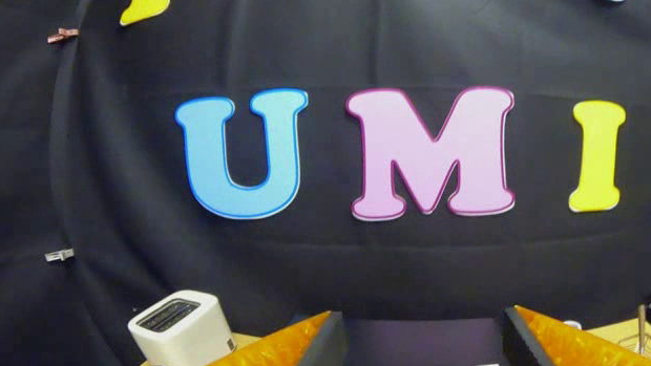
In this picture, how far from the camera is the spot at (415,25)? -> Around 68.1 cm.
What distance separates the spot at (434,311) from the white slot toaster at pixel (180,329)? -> Around 58.6 cm.
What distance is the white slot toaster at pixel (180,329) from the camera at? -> Around 55.7 cm.
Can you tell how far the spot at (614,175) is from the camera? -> Around 63.8 cm.
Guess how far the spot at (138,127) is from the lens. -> Around 82.9 cm.
